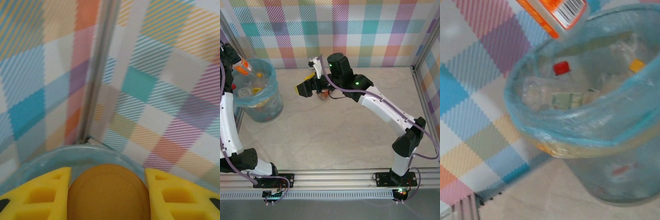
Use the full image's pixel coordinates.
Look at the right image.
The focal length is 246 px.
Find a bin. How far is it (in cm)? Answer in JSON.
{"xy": [616, 163], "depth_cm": 37.3}
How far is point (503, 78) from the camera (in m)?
0.554
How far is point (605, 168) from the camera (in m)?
0.391
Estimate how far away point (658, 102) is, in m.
0.293
